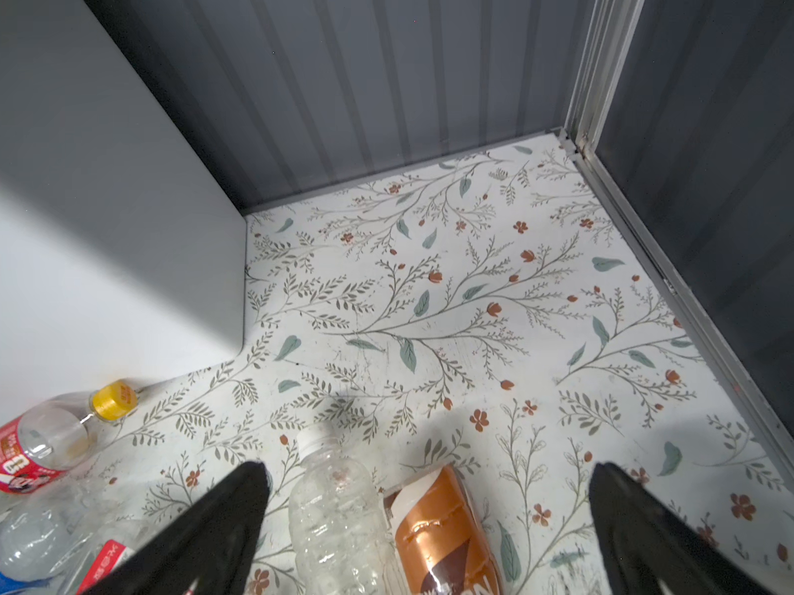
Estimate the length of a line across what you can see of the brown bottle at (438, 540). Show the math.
Physical size: about 5.5 cm
Edge pixels: (398, 554), (480, 527)
Size in pixels = sqrt((480 - 398)^2 + (554 - 527)^2) = 86 px
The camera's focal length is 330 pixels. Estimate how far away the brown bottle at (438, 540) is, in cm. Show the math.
Depth = focal length * physical size / size in pixels = 330 * 5.5 / 86 = 21.1 cm
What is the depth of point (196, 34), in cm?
32.6
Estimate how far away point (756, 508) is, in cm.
24.4
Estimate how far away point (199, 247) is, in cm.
34.0
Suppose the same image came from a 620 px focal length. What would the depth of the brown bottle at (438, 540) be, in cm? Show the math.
Depth = focal length * physical size / size in pixels = 620 * 5.5 / 86 = 39.7 cm
